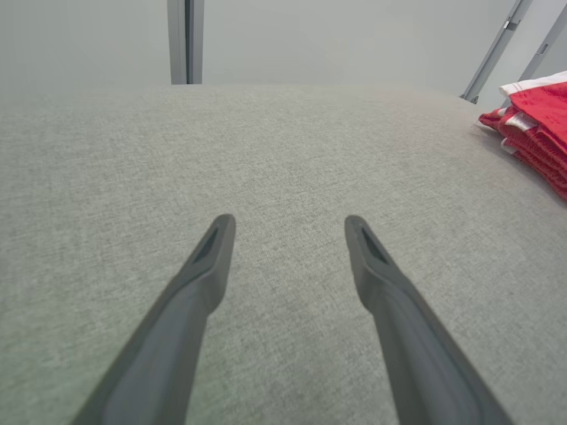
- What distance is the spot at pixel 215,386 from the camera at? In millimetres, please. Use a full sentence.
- Seen from the camera, the spot at pixel 215,386 lies at a depth of 103 millimetres.
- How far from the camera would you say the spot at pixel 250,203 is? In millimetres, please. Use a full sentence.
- In camera coordinates, the spot at pixel 250,203 has a depth of 168 millimetres.
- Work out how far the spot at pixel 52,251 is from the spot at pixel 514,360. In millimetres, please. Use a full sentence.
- The distance of the spot at pixel 52,251 from the spot at pixel 514,360 is about 215 millimetres.
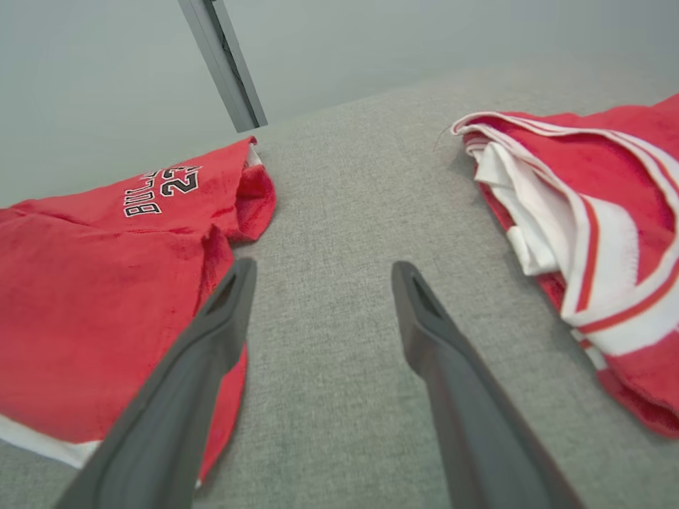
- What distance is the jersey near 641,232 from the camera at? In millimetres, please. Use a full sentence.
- Seen from the camera, the jersey near 641,232 lies at a depth of 131 millimetres.
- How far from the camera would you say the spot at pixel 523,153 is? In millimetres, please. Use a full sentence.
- In camera coordinates, the spot at pixel 523,153 has a depth of 172 millimetres.
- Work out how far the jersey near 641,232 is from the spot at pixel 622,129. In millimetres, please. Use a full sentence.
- The distance of the jersey near 641,232 from the spot at pixel 622,129 is about 81 millimetres.
